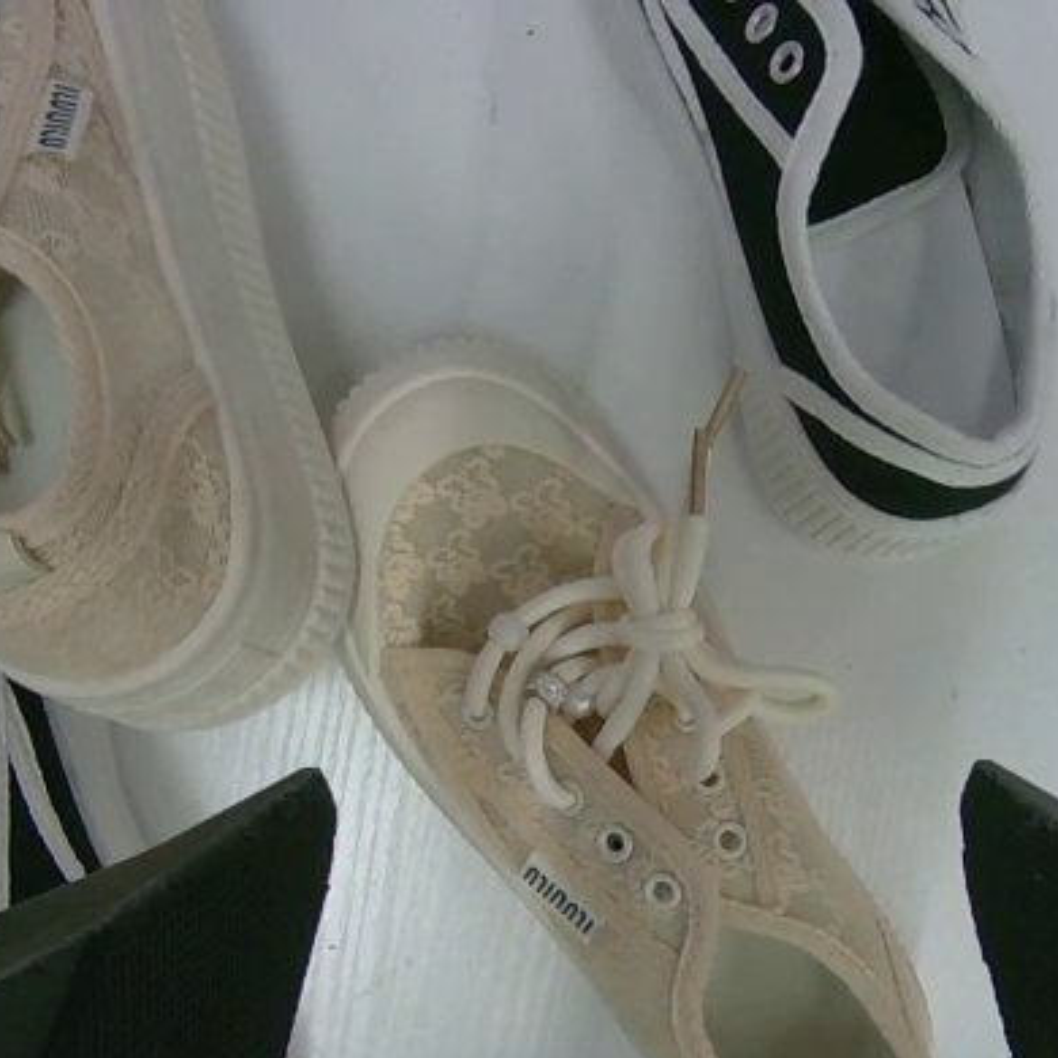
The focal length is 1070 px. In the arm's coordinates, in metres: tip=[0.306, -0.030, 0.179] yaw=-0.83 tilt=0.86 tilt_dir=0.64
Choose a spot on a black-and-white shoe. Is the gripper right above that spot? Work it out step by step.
Black-and-white shoe: at (885, 272)
Where the gripper would land: (591, 724)
Gap right in the image ≈ 0.085 m
Gap up in the image ≈ 0.121 m
Image right, in the arm's axes = (cos(yaw), sin(yaw)) = (cos(-0.83), sin(-0.83)) = (0.675, -0.738)
Image up, in the arm's axes = (-sin(yaw), cos(yaw)) = (0.738, 0.675)
Move = gap right × image right + gap up × image up = 0.085 × (0.675, -0.738) + 0.121 × (0.738, 0.675) = (0.147, 0.019) m
Goal = tip + move = (0.306, -0.030) + (0.147, 0.019) = (0.453, -0.011) m
Length of the move = √(0.147² + 0.019²) = 0.148 m
Lined up (within 0.02 m)? 0.148 ≥ 0.02, so no
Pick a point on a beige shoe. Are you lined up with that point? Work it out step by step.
Beige shoe: at (541, 663)
Where the gripper would land: (591, 724)
Gap right in the image ≈ -0.011 m
Gap up in the image ≈ 0.014 m
Image right, in the arm's axes = (cos(yaw), sin(yaw)) = (cos(-0.83), sin(-0.83)) = (0.675, -0.738)
Image up, in the arm's axes = (-sin(yaw), cos(yaw)) = (0.738, 0.675)
Move = gap right × image right + gap up × image up = -0.011 × (0.675, -0.738) + 0.014 × (0.738, 0.675) = (0.003, 0.018) m
Goal = tip + move = (0.306, -0.030) + (0.003, 0.018) = (0.309, -0.012) m
Length of the move = √(0.003² + 0.018²) = 0.018 m
Lined up (within 0.02 m)? 0.018 < 0.02, so yes
